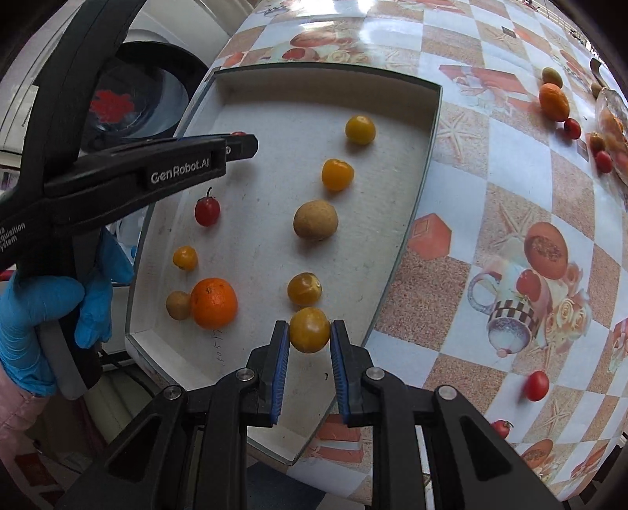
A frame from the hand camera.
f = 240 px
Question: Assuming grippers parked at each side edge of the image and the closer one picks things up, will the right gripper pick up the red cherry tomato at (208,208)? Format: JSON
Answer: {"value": "no"}

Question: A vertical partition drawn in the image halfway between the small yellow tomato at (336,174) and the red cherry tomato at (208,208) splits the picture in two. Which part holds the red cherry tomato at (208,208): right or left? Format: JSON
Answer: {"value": "left"}

